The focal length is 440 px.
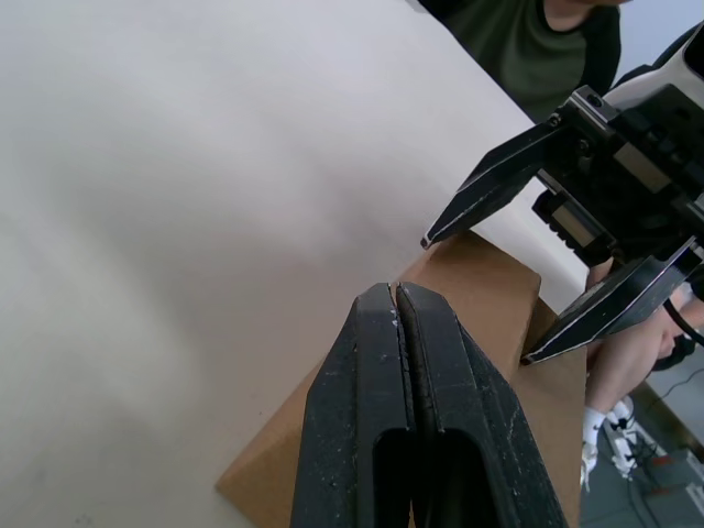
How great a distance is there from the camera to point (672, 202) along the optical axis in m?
0.15

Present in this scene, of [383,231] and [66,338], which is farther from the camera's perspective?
[383,231]

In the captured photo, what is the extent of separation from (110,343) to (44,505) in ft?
0.14

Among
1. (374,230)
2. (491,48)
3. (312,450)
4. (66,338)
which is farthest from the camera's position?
(491,48)

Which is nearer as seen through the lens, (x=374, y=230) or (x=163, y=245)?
(x=163, y=245)

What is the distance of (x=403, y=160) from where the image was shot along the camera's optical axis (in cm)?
32.4

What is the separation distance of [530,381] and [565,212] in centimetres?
8.8

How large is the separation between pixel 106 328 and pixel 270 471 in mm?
67

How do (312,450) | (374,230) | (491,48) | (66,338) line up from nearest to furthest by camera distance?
1. (312,450)
2. (66,338)
3. (374,230)
4. (491,48)

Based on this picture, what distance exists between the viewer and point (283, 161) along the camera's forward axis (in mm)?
237

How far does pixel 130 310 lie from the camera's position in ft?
0.45

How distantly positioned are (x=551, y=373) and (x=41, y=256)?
0.16m

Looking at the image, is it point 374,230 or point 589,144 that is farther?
point 374,230

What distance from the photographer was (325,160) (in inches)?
10.34

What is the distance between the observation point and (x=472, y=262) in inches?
5.76

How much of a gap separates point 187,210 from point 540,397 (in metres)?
0.15

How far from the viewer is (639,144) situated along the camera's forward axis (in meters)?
0.15

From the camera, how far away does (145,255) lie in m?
0.15

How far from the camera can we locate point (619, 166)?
15.5 cm

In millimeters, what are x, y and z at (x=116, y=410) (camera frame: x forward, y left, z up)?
(118, 65, -41)

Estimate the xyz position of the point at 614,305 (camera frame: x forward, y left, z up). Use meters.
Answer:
(0.129, -0.079, -0.013)

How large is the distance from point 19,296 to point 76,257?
0.02 meters

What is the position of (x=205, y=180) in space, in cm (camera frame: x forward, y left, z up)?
(19.4, 6.6, 3.7)
